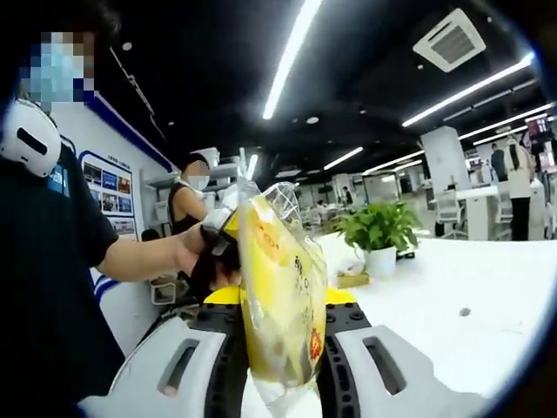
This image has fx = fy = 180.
### For this image, is the camera closer to point (385, 320) or not, when compared with point (408, 209)?
yes

### I'm trying to figure out if point (216, 170) or point (217, 269) is closer to the camera. Which?
point (217, 269)

### How much distance separates the camera from point (144, 167)? (in m)
2.10 m

